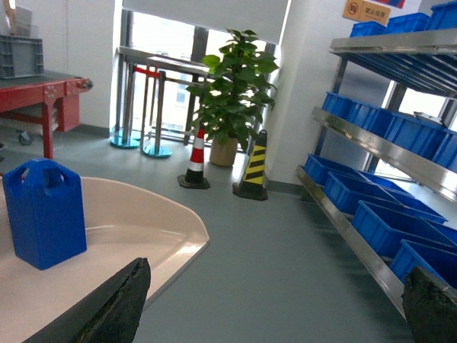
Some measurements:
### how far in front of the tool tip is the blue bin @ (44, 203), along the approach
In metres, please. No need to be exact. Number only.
0.14

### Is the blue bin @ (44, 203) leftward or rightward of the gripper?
left

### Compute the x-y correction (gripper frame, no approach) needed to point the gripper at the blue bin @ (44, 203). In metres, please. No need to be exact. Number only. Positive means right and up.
-0.19, -0.07

